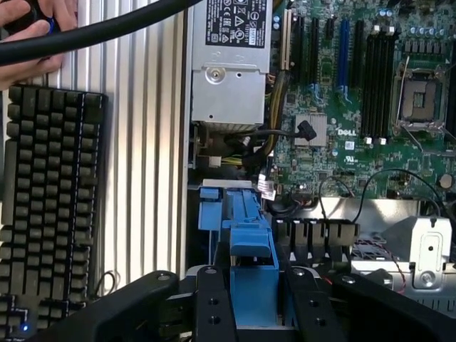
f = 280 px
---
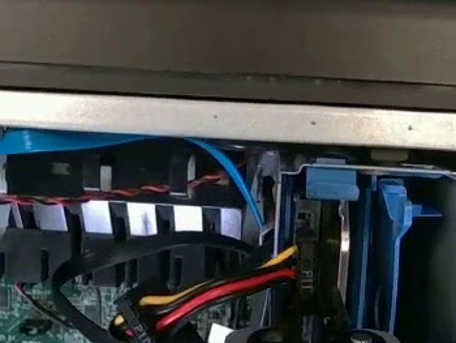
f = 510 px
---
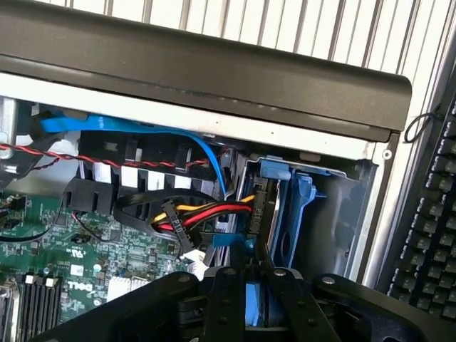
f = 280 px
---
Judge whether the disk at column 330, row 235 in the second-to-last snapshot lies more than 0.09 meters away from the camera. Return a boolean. True
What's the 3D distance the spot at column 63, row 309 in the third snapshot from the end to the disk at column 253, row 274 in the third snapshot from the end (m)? Roughly 0.390 meters
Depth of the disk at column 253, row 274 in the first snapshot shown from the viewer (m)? Roughly 0.116 meters
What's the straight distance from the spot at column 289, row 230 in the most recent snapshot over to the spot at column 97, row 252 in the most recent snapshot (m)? Roughly 0.218 meters
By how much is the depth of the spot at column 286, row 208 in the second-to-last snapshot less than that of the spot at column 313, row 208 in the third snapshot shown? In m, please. 0.040 meters
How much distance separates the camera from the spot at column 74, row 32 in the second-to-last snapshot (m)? Roughly 0.149 meters
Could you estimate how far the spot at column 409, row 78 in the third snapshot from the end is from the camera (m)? Roughly 0.390 meters
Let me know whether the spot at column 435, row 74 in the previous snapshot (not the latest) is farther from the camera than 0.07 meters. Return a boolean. True
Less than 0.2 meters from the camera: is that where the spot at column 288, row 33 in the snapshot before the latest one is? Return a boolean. True
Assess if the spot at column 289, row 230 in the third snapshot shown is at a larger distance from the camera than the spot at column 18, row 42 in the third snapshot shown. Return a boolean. True
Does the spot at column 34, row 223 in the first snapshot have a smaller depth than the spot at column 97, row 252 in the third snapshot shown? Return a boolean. False
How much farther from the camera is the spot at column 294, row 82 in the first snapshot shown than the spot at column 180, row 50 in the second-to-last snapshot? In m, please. 0.236 meters
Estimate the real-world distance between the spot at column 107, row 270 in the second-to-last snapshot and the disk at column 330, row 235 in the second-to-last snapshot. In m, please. Roughly 0.115 meters
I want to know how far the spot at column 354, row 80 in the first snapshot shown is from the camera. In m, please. Roughly 0.387 meters
